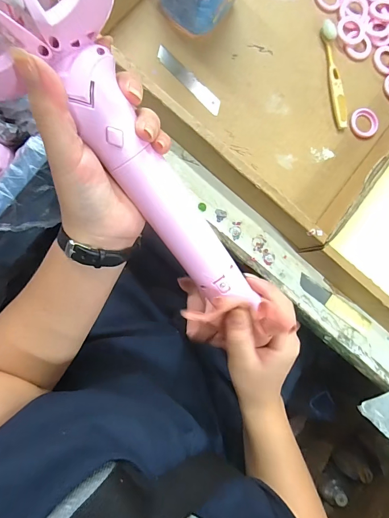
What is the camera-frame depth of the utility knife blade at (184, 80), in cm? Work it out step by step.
Opposite edges: (158, 49), (219, 110)
True span parallel to the image plane: about 10.3 cm
Apparent span = sqrt((219 - 158)^2 + (110 - 49)^2) = 86 px
Focal length: about 330 px
Distance from the camera = focal length * true span / apparent span = 330 * 10.3 / 86 = 39.5 cm
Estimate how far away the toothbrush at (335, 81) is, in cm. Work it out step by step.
Opposite edges: (326, 19), (342, 130)
True span parallel to the image plane: about 14.3 cm
Apparent span = sqrt((342 - 326)^2 + (130 - 19)^2) = 112 px
Distance from the camera = focal length * true span / apparent span = 330 * 14.3 / 112 = 42.1 cm
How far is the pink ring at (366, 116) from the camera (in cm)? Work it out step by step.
Opposite edges: (364, 107), (364, 139)
True span parallel to the image plane: about 4.1 cm
Apparent span = 139 - 107 = 32 px
Distance from the camera = focal length * true span / apparent span = 330 * 4.1 / 32 = 42.3 cm
